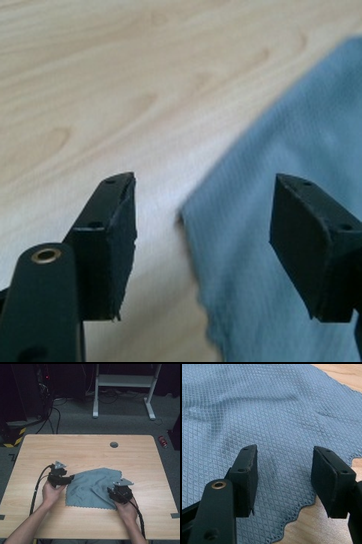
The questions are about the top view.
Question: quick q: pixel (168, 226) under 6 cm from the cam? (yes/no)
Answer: no

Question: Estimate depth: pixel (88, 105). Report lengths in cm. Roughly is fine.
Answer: Maybe 17 cm.

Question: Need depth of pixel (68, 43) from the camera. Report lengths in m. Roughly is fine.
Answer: That's 0.20 m.

